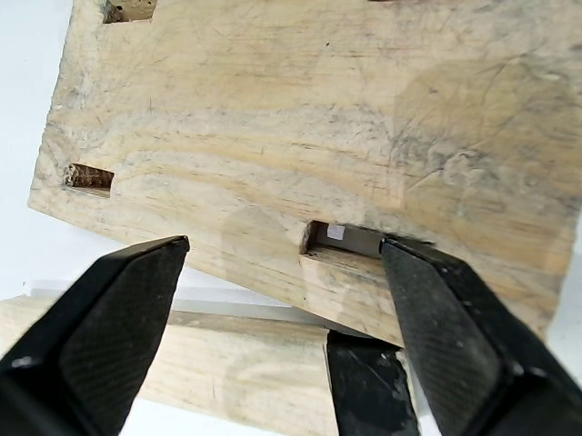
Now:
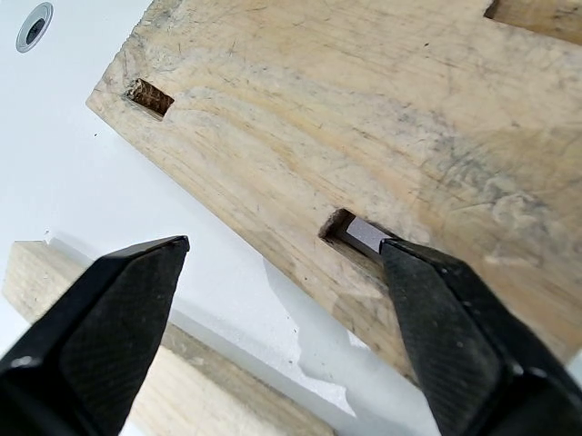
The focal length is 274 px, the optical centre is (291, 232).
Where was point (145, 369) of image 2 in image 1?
on the gripper
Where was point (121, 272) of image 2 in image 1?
on the gripper
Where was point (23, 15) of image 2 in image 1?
out of view
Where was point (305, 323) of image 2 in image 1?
hidden
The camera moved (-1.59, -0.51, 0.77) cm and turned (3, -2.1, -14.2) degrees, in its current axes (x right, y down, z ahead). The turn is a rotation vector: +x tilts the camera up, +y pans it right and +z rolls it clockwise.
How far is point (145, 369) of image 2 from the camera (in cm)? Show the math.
In image 1: it moves with the camera, so can't triangulate
Estimated depth ≈ 7.6 cm
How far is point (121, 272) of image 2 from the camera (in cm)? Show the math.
In image 1: it moves with the camera, so can't triangulate
Estimated depth ≈ 6.5 cm
